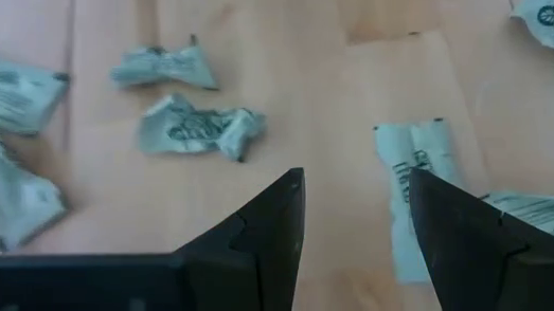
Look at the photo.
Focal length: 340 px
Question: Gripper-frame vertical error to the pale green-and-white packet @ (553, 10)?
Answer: Move the gripper 5.2 centimetres up.

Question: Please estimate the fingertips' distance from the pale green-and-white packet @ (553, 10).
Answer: I estimate 11.2 centimetres.

